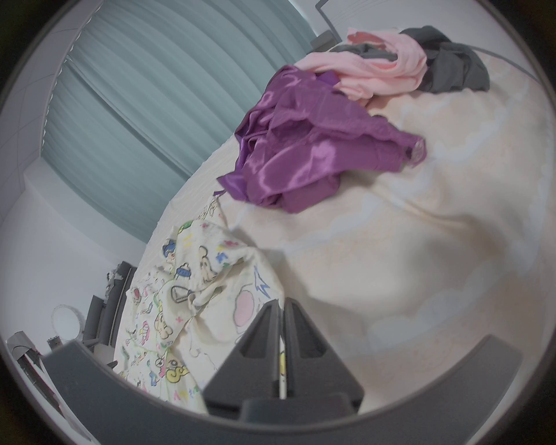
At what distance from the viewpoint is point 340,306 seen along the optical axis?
2.98 inches

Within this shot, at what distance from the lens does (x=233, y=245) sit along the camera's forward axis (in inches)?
4.71

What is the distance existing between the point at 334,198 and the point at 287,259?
0.06 m

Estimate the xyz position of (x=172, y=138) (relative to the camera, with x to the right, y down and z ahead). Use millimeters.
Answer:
(-969, -781, 1100)

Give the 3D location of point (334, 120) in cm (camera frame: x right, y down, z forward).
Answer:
(3.9, -6.9, 8.5)

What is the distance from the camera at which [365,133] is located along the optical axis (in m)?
0.08

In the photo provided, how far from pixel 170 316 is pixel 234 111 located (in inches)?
55.98

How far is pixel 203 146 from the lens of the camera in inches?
47.98

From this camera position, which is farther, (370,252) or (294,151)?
(294,151)

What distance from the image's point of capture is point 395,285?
0.06 metres

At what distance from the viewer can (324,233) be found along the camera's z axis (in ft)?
0.36

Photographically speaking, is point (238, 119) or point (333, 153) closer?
point (333, 153)

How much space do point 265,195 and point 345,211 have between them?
66 millimetres

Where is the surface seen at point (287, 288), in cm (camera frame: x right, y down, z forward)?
(0.7, 4.7, 10.1)

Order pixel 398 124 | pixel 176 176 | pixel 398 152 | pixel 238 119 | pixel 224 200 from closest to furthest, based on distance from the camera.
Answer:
pixel 398 152 → pixel 398 124 → pixel 224 200 → pixel 238 119 → pixel 176 176

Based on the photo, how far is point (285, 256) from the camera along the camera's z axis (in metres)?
0.12

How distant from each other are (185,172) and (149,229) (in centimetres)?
118.8

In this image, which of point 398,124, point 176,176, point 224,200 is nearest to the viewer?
point 398,124

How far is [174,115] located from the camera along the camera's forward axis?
97.0 cm

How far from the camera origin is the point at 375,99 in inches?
5.65

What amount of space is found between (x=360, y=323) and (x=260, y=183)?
120 millimetres

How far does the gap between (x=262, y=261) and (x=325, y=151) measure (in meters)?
0.09
